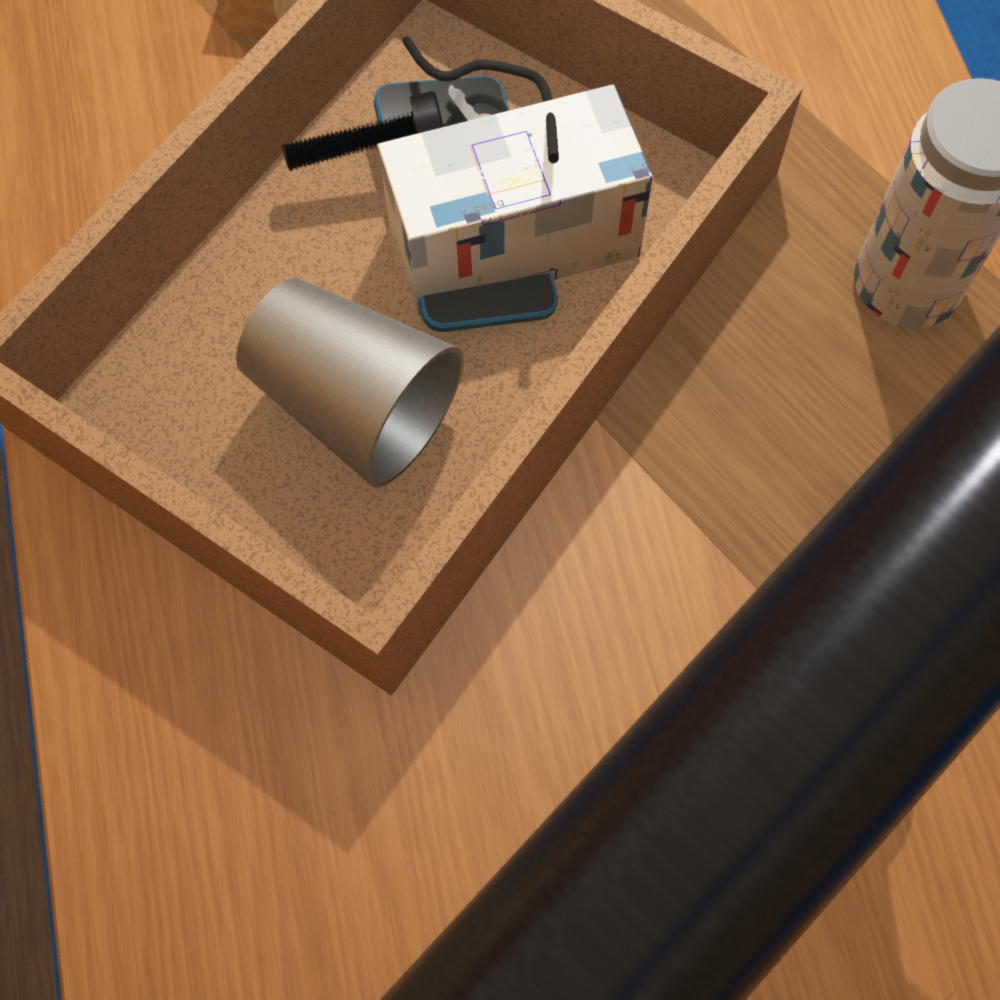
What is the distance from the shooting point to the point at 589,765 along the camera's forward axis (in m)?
0.65

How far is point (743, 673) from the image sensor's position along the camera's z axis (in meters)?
0.26

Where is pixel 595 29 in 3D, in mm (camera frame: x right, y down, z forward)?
(54, -266, 759)

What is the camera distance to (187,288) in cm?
75.5

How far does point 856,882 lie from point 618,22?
1.540 ft

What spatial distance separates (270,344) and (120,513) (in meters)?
0.13

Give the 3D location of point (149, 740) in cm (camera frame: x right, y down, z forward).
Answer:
(-17.3, 11.8, 66.0)

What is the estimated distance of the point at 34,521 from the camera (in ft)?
2.31

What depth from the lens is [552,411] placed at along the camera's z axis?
644 millimetres

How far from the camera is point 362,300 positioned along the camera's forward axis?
0.75 metres

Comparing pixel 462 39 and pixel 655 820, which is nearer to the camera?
pixel 655 820

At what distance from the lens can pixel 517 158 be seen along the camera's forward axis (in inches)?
27.36

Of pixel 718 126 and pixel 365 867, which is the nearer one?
pixel 365 867

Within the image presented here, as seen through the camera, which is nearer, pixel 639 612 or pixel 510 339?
pixel 639 612

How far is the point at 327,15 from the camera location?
750 mm

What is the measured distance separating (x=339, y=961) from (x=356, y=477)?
243mm

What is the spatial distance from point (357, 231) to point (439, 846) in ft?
1.14
